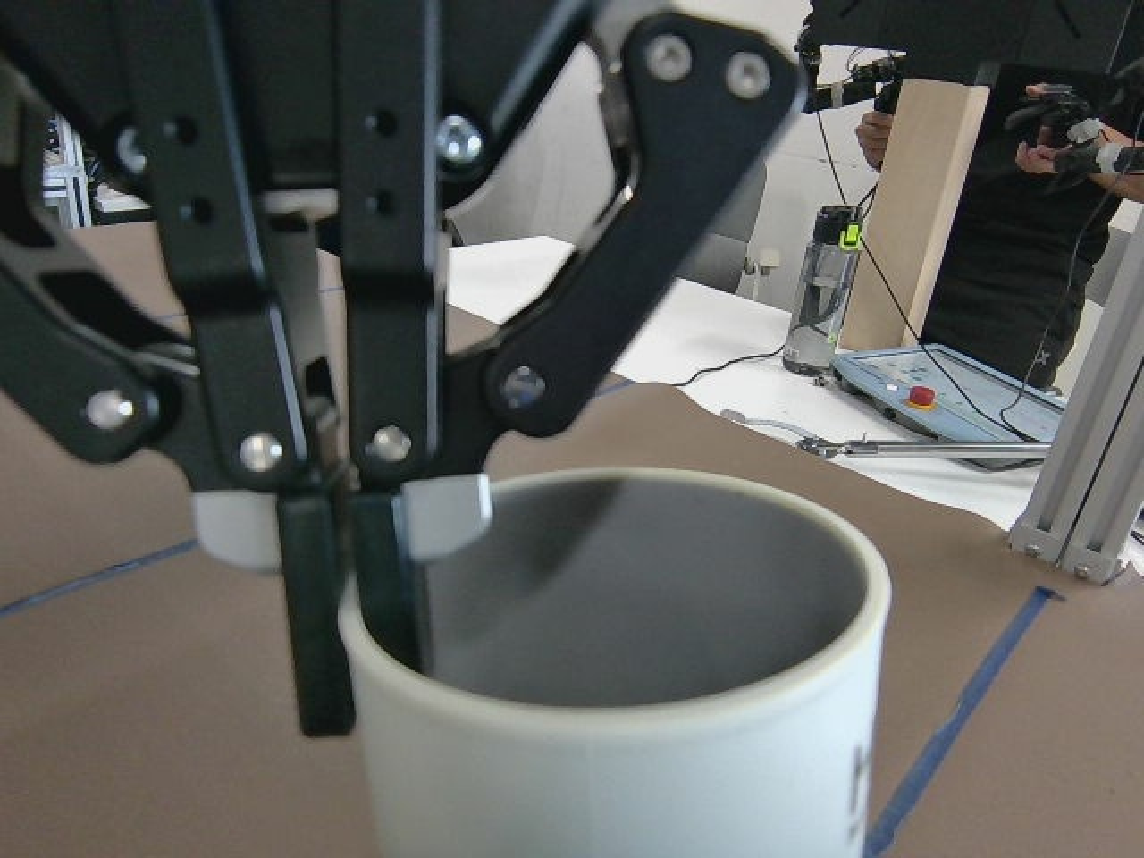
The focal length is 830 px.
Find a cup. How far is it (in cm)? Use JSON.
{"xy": [624, 753], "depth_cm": 9.6}
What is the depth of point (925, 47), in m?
1.11
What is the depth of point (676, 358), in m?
1.20
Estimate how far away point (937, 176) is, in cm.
115.7
